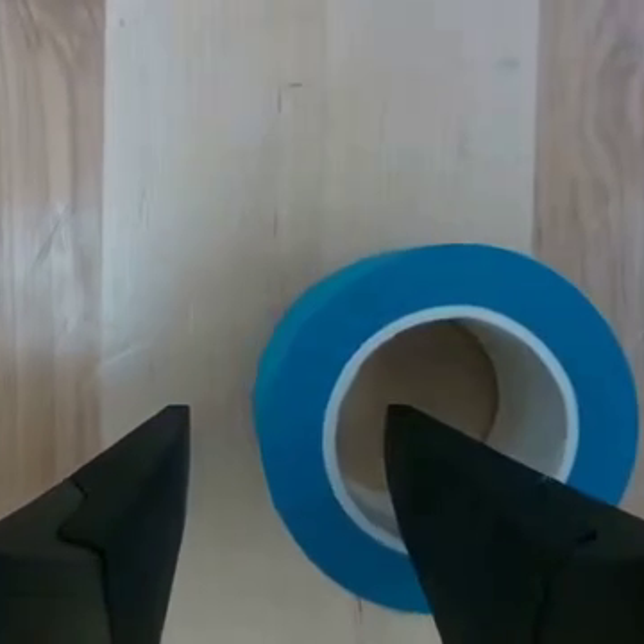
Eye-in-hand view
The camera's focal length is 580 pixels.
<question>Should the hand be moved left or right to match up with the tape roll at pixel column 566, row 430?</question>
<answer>right</answer>
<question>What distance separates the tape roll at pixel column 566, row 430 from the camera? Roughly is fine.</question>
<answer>about 10 cm</answer>
